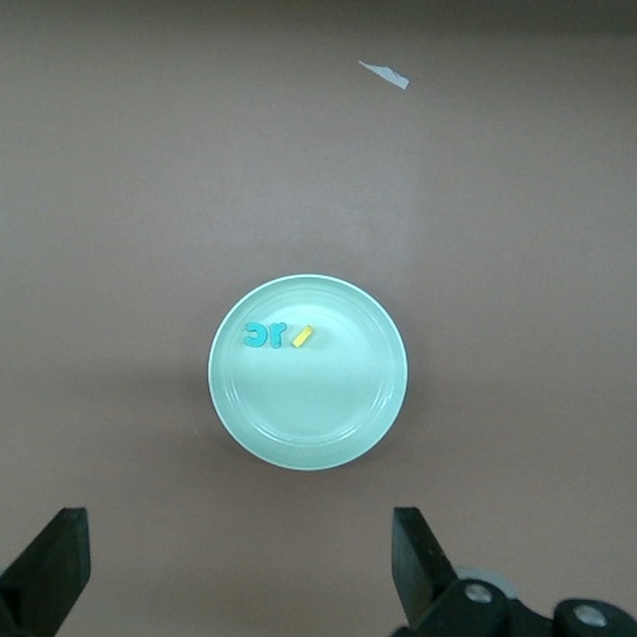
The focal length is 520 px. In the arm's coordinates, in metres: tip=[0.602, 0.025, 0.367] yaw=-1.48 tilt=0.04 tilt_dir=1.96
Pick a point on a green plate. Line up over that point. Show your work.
Green plate: pixel (311, 405)
Spot straight below the gripper: (280, 348)
Offset right in the image ≈ 0.031 m
Offset up in the image ≈ -0.060 m
Image right, in the arm's axes = (cos(yaw), sin(yaw)) = (cos(-1.48), sin(-1.48)) = (0.091, -0.996)
Image up, in the arm's axes = (-sin(yaw), cos(yaw)) = (0.996, 0.091)
Move = offset right × image right + offset up × image up = 0.031 × (0.091, -0.996) + (-0.060) × (0.996, 0.091) = (-0.057, -0.036) m
Goal = tip + move = (0.602, 0.025) + (-0.057, -0.036) = (0.545, -0.011) m
Distance to move = √((-0.057)² + (-0.036)²) = 0.067 m
Lined up before moving (within 0.02 m)? 0.067 ≥ 0.02, so no
